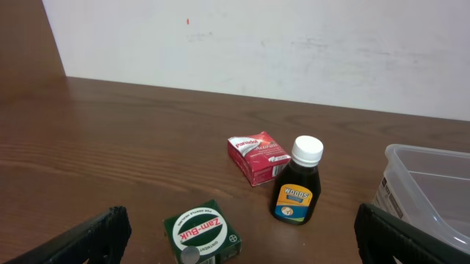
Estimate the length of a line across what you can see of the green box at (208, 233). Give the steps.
True size: about 6.1 cm
Endpoints: (173, 249), (230, 225)
Size in the image = sqrt((230 - 173)^2 + (249 - 225)^2) = 62 px
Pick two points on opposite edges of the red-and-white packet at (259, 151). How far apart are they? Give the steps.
True size: about 7.1 cm
Endpoints: (239, 167), (274, 141)
Size in the image = sqrt((274 - 239)^2 + (167 - 141)^2) = 44 px
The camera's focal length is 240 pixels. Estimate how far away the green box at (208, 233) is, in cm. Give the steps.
Distance = focal length * true size / size in the image = 240 * 6.1 / 62 = 23.6 cm
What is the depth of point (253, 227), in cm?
28.3
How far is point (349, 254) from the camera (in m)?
0.262
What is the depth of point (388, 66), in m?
0.532
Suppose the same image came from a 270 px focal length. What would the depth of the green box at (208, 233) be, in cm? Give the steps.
Distance = focal length * true size / size in the image = 270 * 6.1 / 62 = 26.6 cm
